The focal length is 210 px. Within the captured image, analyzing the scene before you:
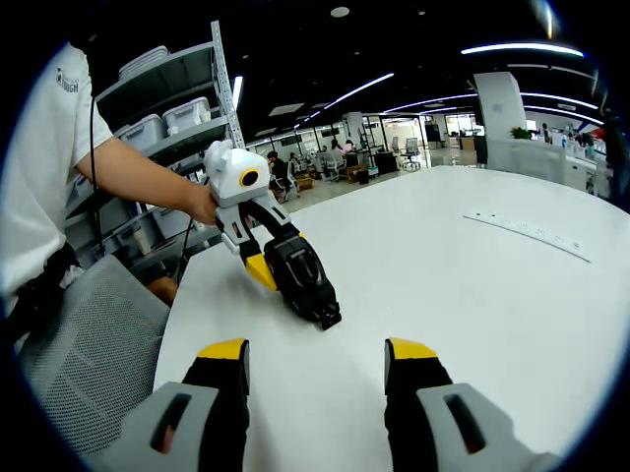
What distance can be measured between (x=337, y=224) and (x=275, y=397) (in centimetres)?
37.4

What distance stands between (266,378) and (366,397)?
0.092 m

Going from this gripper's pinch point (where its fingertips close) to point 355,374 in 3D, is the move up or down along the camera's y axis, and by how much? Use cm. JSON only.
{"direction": "down", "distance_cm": 4.7}

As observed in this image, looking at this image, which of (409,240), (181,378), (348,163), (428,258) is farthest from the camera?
(348,163)

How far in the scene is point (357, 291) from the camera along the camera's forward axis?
0.797 feet

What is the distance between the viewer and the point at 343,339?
183mm

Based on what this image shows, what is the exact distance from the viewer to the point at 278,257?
20.7 centimetres

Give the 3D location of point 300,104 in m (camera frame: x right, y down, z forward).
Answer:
(-0.450, -3.469, 4.419)

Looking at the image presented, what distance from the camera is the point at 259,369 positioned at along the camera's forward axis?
0.168m

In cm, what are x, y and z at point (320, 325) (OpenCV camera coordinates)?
(0.2, 8.8, 20.7)

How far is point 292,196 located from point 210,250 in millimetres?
3992

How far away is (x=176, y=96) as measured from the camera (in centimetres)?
102.7

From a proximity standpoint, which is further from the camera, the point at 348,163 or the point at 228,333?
the point at 348,163

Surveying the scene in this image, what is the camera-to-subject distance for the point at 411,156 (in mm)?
4685

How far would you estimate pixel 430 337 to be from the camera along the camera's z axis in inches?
6.03

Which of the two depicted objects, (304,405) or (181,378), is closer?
(304,405)

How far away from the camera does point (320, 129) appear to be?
17.174ft

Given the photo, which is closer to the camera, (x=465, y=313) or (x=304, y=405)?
(x=304, y=405)

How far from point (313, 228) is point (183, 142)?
92.1 centimetres

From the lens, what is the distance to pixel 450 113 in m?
4.384

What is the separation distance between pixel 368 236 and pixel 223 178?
0.260m

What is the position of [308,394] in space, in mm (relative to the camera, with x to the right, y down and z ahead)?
(-8, 124, 135)

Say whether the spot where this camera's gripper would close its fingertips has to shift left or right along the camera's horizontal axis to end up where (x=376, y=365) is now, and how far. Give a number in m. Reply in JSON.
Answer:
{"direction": "right", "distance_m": 0.044}

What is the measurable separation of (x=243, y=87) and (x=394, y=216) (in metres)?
3.844

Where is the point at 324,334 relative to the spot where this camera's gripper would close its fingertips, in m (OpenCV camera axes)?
(0.002, 0.031, 0.069)

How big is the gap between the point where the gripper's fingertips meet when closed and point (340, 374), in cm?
5.6

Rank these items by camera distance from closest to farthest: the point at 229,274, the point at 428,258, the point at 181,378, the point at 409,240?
the point at 181,378
the point at 428,258
the point at 409,240
the point at 229,274
